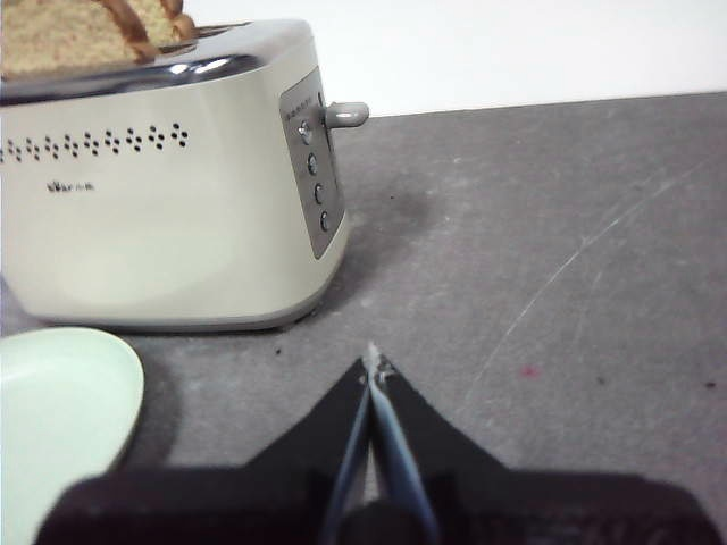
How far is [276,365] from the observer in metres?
0.330

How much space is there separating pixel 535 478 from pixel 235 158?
0.855ft

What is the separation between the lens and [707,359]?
0.926 feet

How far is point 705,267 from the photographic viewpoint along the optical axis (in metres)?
0.350

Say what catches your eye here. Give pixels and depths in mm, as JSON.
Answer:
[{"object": "plate", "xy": [57, 410], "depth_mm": 315}, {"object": "toaster", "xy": [172, 183], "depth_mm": 291}, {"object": "bread", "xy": [68, 39], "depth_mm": 289}]

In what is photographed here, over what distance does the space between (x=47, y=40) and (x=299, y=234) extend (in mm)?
178

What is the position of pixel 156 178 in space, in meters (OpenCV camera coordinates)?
(-0.122, -0.052, 0.291)

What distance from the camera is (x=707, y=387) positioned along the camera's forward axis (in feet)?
0.873

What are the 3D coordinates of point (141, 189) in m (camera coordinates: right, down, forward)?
(-0.133, -0.047, 0.296)

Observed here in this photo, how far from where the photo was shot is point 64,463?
0.278 meters

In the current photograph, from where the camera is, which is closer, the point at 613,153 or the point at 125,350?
the point at 125,350

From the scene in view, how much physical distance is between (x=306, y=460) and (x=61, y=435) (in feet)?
0.924

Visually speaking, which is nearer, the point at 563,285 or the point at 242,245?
the point at 242,245

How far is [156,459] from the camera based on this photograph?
10.99 inches

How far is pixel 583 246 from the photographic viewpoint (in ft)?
1.288

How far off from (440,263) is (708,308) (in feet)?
0.586

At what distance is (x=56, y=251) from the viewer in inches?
13.25
